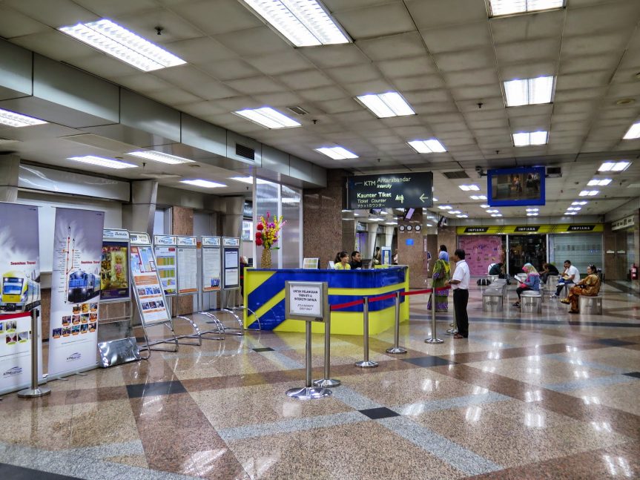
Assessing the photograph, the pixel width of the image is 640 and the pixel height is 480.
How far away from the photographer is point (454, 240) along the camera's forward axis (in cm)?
3008

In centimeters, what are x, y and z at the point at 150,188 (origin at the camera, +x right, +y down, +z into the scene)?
(-385, -116, 1141)

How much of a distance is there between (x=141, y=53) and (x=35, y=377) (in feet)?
11.2

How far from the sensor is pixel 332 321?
848 centimetres

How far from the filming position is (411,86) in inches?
247

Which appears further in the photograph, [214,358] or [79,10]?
[214,358]

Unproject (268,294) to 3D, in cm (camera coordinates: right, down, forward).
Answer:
(-93, 97, 898)

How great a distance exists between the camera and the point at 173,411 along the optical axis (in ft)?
14.0

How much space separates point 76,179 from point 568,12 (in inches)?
361

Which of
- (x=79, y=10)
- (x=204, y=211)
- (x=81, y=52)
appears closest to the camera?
(x=79, y=10)

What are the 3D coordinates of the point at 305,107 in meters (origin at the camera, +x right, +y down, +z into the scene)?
(-0.20, -1.89, 7.17)

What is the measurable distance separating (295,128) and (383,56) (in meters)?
3.11

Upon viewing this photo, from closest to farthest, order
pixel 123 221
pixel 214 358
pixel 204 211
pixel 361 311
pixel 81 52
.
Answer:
1. pixel 81 52
2. pixel 214 358
3. pixel 361 311
4. pixel 123 221
5. pixel 204 211

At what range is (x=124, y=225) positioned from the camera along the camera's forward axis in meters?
11.4

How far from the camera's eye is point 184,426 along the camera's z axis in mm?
3865

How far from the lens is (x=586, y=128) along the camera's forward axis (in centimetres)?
836

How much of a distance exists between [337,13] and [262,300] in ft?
18.6

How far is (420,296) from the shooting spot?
1603cm

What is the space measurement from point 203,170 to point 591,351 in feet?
25.4

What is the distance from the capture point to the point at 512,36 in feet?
15.9

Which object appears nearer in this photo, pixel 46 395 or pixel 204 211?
pixel 46 395

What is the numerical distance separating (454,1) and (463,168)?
7.78 meters

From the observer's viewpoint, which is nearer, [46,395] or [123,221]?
[46,395]
